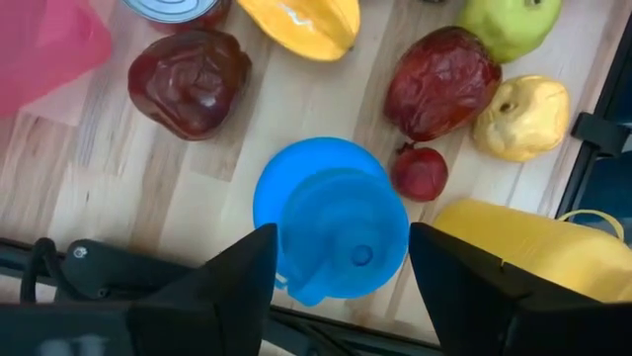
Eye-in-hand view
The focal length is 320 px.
1. Does the larger dark red fruit at <441, 81> come before or after the image centre in a left-to-right scan?
A: before
B: after
B
2. Does nudging the blue bottle at <332, 229> toward the left edge of the picture mean closing in on the dark red wrinkled fruit at <189, 80> sideways?
A: no
B: yes
B
3. Should someone behind the camera, looking the same way, grab the yellow bottle at <538, 251> with their right or left hand to avoid reaching across their body?
A: right
B: left
A
4. To crop away whatever lies beyond the blue bottle at <332, 229>, on the side opposite the larger dark red fruit at <441, 81>, which edge of the image would you trim, left or right?
A: right
B: left
B
5. In a frame centered on the dark red wrinkled fruit at <189, 80> with image x pointing right, is the x coordinate of the yellow bottle at <538, 251> negative or positive?
A: positive
B: negative
A
